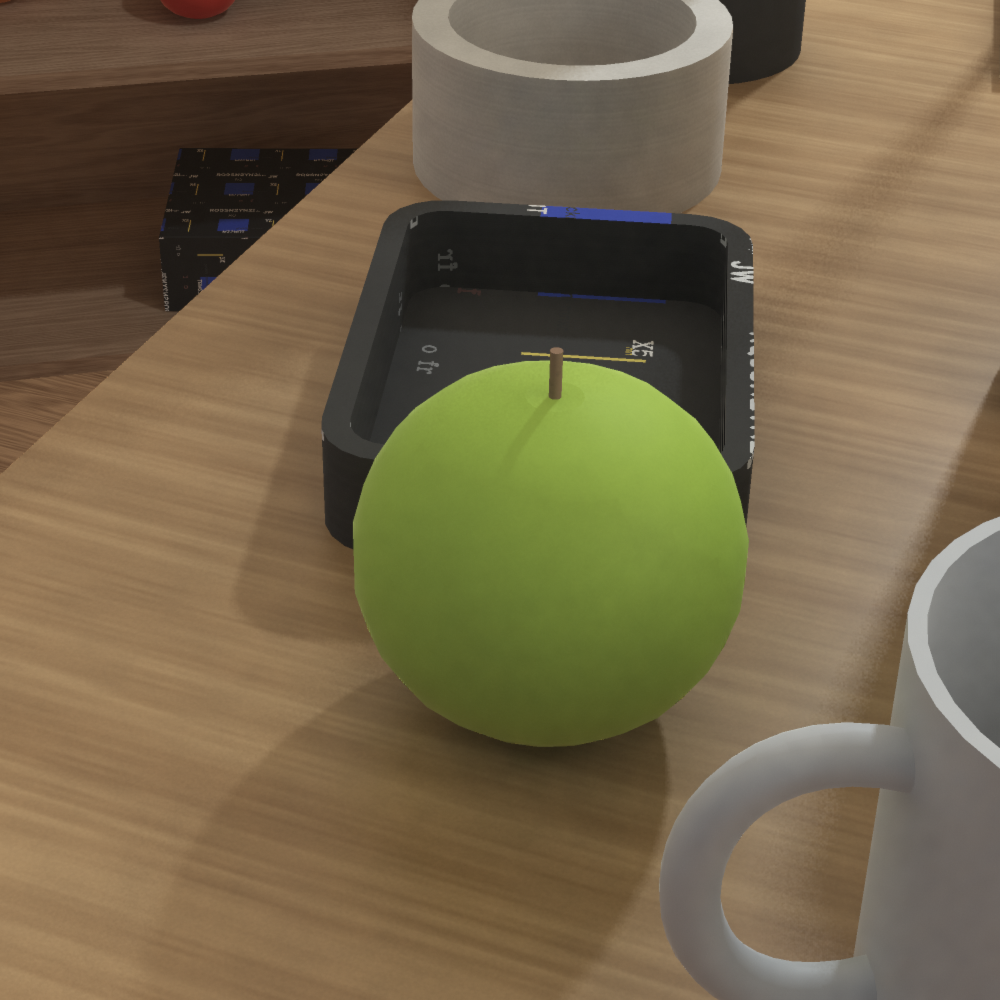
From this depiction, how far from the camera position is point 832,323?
58.0 cm

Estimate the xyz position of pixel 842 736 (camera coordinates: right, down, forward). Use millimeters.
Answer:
(52, 36, 315)

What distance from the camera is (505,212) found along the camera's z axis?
57.5 cm

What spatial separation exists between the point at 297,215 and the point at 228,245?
132.2 cm

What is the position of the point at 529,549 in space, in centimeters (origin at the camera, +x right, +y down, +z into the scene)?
(0.5, 0.9, 38.5)

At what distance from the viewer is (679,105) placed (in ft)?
2.013

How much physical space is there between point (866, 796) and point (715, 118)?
0.276 metres

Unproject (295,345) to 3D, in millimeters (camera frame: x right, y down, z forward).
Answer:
(-55, -42, 566)

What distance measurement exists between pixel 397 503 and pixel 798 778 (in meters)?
0.115

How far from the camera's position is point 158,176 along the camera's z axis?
7.071 feet

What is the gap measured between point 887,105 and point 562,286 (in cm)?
18.2

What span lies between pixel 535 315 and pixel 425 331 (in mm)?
32

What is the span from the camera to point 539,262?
581mm

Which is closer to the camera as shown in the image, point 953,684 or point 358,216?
point 953,684

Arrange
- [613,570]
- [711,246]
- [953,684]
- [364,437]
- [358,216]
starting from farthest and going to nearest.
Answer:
[358,216] > [711,246] > [364,437] > [613,570] > [953,684]

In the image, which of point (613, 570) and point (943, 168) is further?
point (943, 168)

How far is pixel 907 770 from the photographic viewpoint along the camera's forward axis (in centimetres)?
31.6

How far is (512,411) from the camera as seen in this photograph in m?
0.400

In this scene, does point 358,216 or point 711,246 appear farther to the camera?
point 358,216

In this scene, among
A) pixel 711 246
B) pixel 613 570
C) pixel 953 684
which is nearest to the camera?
pixel 953 684

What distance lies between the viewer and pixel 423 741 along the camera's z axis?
431 mm

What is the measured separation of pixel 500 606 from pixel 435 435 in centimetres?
3.8

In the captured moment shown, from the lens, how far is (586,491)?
0.388 m
